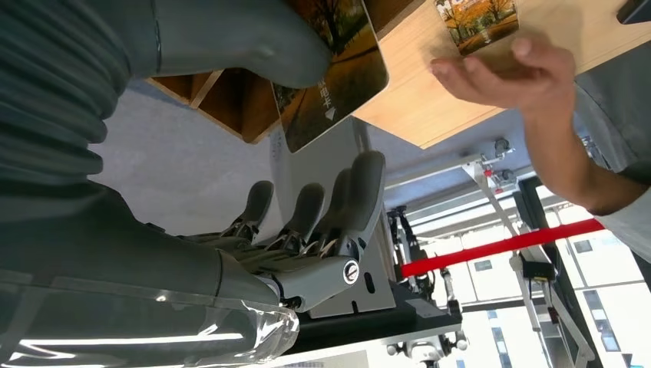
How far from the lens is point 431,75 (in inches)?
14.35

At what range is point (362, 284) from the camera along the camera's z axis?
0.729m

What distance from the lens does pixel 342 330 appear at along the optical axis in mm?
670

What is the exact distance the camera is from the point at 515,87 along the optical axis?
1.053ft
